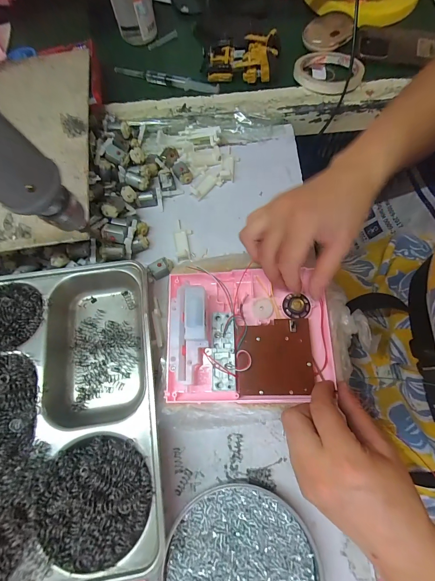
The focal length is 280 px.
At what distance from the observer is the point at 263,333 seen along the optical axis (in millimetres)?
283

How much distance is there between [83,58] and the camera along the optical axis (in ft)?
1.24

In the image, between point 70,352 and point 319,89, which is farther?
point 319,89

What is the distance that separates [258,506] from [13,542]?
0.20 metres

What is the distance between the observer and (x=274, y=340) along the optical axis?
0.918 ft

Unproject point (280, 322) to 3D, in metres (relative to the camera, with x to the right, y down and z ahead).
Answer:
(0.064, 0.033, 0.285)

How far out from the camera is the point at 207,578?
243 mm

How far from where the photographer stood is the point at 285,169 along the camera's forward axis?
0.38m

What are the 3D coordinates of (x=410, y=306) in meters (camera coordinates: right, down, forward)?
(0.203, 0.016, 0.293)

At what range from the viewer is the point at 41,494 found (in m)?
0.23

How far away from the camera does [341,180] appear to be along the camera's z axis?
24.9 cm

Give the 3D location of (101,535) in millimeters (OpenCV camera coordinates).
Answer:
(-94, 200, 227)

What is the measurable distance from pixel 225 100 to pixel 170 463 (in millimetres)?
475

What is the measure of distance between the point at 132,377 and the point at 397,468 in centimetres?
25.1

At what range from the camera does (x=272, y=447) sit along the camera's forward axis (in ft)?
0.94

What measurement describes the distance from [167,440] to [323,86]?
0.51 meters

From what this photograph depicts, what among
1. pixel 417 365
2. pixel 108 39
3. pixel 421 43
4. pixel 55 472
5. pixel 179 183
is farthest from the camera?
pixel 108 39

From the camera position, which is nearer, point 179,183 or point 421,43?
point 179,183

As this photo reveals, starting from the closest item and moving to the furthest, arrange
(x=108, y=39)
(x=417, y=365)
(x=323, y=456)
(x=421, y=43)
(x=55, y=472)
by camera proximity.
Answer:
(x=323, y=456)
(x=55, y=472)
(x=417, y=365)
(x=421, y=43)
(x=108, y=39)

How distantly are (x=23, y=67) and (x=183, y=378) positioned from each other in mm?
458

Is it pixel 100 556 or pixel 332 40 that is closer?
pixel 100 556

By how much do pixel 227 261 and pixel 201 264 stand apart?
0.093 ft

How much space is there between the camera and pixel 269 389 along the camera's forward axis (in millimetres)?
268
